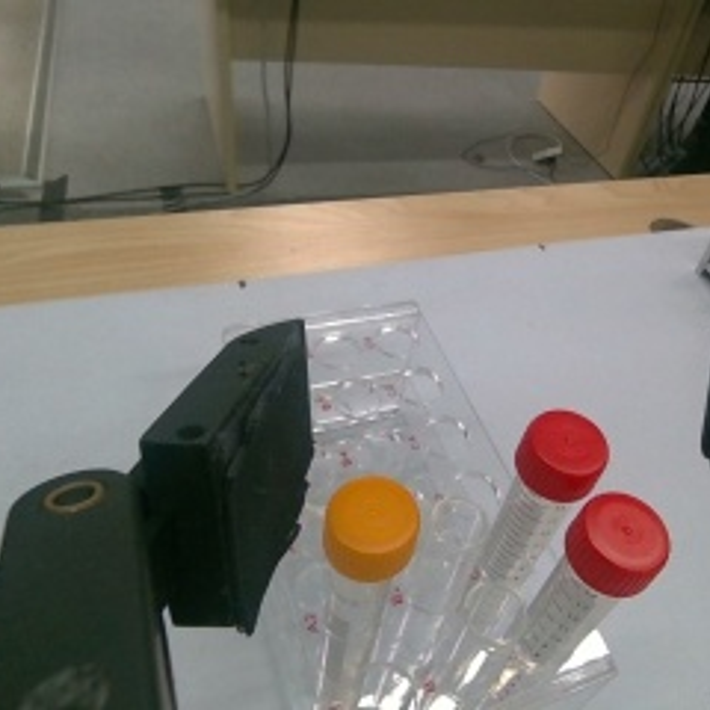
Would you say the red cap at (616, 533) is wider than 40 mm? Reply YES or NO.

NO.

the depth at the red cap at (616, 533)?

Close to 5.5 in.

